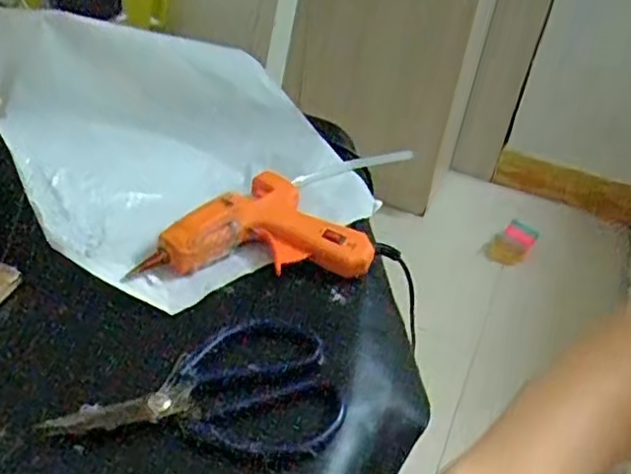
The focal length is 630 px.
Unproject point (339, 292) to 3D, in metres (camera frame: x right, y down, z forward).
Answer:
(0.016, 0.038, 0.426)

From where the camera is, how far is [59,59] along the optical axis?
1.672ft

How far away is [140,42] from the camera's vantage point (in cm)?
51.8

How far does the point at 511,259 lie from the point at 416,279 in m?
0.332

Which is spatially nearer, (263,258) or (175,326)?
(175,326)

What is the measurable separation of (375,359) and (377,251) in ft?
0.280

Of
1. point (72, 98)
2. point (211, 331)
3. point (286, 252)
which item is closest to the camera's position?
point (211, 331)

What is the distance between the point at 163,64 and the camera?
0.522 meters

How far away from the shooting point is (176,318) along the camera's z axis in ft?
1.295

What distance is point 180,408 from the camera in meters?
0.338

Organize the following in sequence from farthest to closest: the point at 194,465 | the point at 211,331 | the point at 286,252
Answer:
the point at 286,252
the point at 211,331
the point at 194,465

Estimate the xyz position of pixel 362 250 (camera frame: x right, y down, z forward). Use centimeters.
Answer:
(3.2, 0.9, 43.5)

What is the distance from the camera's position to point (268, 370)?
0.367 meters

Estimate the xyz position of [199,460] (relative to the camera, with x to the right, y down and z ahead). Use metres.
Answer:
(-0.060, 0.116, 0.328)

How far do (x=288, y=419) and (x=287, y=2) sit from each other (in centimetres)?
50.2

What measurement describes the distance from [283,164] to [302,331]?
18.3 cm

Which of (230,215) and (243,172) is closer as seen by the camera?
(230,215)

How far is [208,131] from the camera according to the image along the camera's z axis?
0.524 m

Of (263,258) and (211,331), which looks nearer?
(211,331)

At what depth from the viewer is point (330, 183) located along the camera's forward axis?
0.515m

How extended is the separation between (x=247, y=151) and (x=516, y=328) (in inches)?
51.36

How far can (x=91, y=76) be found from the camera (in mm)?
513

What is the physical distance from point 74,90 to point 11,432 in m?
0.291
